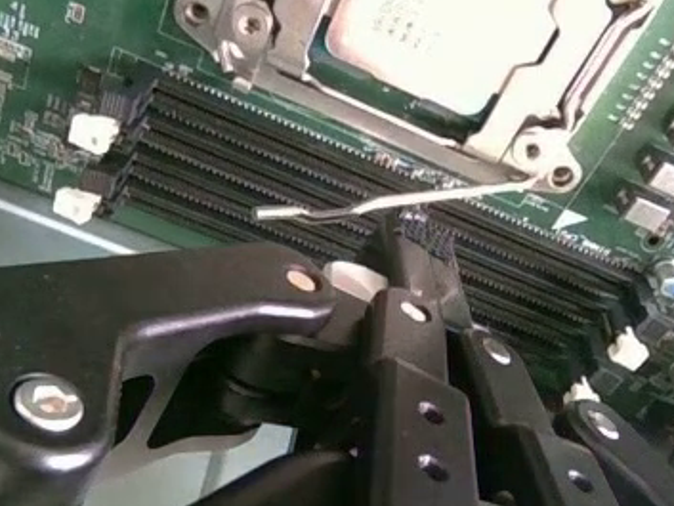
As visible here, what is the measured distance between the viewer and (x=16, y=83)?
0.185 metres

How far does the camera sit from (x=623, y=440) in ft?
0.385

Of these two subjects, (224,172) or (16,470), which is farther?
(224,172)

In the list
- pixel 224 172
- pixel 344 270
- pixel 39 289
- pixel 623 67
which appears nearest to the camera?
pixel 39 289

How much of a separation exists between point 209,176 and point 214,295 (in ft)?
0.306

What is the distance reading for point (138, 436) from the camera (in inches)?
3.89

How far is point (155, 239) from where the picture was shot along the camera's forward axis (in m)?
0.205

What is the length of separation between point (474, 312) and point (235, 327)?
0.387ft

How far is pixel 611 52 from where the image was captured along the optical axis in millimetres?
164

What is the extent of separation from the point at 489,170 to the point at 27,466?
14.2 centimetres

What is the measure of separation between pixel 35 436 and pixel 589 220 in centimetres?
15.7

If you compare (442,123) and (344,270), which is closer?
(344,270)

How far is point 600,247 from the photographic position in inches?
7.78

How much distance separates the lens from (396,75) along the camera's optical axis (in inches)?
6.58

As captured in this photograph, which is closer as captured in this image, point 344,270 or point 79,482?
point 79,482

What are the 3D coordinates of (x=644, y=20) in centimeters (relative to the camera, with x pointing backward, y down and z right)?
(-16.0, -4.9, 6.5)

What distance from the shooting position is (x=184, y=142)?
186mm

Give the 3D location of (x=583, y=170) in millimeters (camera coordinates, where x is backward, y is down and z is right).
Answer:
(-185, -20, 60)

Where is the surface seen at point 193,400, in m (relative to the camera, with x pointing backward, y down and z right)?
(-0.110, 0.022, -0.021)

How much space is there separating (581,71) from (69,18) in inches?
4.53

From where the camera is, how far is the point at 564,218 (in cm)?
19.3

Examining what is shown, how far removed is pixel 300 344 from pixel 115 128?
0.086 meters

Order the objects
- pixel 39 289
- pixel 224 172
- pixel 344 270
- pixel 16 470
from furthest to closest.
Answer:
pixel 224 172 > pixel 344 270 > pixel 39 289 > pixel 16 470
